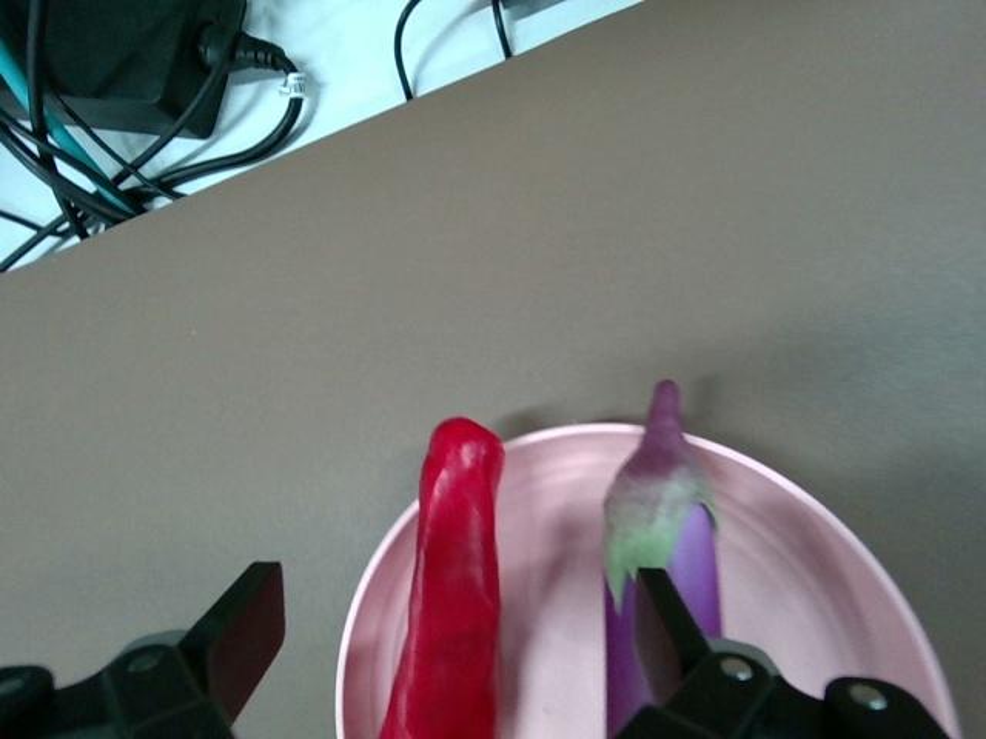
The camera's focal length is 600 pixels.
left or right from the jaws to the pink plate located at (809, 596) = right
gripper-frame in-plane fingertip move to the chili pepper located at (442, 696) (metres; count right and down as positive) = (-0.007, 0.038)
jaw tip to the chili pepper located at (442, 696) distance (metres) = 0.041
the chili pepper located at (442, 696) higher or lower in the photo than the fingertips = lower
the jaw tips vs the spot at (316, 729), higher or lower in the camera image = higher
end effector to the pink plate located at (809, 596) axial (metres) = 0.035
